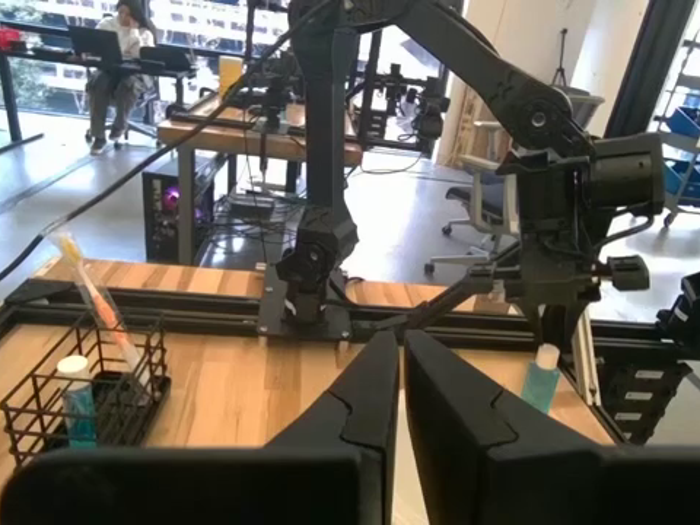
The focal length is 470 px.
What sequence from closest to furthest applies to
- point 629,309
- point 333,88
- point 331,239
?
point 333,88
point 331,239
point 629,309

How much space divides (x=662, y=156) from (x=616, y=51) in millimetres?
4048

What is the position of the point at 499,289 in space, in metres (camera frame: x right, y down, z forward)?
(0.170, 0.031, 0.534)

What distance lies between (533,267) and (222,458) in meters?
0.487

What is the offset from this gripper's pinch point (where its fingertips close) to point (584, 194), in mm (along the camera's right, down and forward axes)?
(216, -86, 346)

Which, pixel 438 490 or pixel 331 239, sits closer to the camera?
pixel 438 490

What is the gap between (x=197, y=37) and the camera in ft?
12.154

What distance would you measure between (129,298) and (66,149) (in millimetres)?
3970

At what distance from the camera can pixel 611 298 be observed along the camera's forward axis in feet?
8.735

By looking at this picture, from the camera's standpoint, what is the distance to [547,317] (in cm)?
67.5

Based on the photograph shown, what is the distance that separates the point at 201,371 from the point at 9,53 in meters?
3.906

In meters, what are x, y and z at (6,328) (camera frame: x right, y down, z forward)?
(-0.418, 0.081, 0.578)

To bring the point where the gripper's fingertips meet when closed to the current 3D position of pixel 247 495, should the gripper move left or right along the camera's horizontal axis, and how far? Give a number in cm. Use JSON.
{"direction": "left", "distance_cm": 2.0}

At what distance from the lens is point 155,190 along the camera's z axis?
237.2 centimetres

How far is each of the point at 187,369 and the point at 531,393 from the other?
1.345ft

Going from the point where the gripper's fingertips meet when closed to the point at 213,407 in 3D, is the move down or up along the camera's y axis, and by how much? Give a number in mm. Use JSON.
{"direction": "down", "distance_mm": 137}

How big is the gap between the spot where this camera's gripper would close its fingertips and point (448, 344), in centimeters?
58.4

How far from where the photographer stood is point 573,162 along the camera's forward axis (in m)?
0.444

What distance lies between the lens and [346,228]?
1.963 feet

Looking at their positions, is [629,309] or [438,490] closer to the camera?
[438,490]

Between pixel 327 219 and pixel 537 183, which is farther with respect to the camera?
pixel 327 219

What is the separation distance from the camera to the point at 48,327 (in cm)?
59.5

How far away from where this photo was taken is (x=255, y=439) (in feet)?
1.571

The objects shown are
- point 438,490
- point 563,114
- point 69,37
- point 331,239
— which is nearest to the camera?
point 438,490

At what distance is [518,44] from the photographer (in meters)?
4.097

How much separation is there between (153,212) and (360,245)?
1239 millimetres

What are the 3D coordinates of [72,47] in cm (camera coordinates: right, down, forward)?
(-199.5, -154.5, 341.4)
